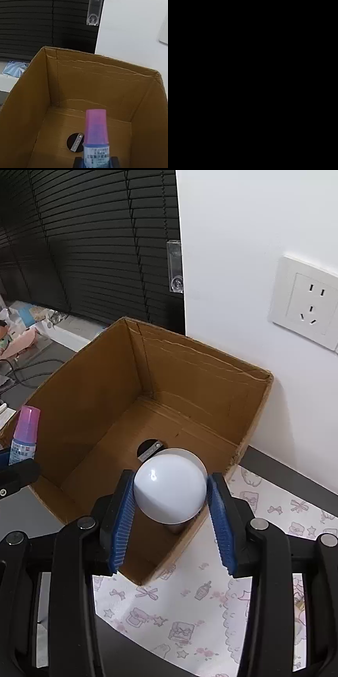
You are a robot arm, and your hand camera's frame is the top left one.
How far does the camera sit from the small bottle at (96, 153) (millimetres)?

103 millimetres

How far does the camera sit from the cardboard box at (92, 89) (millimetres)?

441 millimetres

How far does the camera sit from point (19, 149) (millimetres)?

309 millimetres

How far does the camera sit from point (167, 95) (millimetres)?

400 millimetres

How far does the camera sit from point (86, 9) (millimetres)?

348 millimetres

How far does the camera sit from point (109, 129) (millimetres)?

460 millimetres

